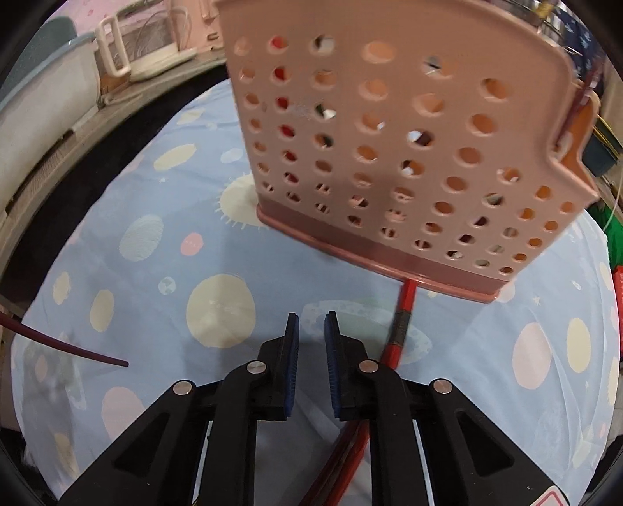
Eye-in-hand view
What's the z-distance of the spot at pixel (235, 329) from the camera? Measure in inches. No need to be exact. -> 5 in
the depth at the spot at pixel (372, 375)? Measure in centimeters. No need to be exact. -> 7 cm
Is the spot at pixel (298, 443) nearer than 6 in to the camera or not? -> Yes
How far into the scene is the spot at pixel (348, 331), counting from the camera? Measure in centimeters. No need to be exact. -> 13 cm
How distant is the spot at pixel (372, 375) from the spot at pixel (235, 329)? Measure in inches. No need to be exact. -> 3 in
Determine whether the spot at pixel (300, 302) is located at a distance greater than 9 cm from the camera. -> Yes
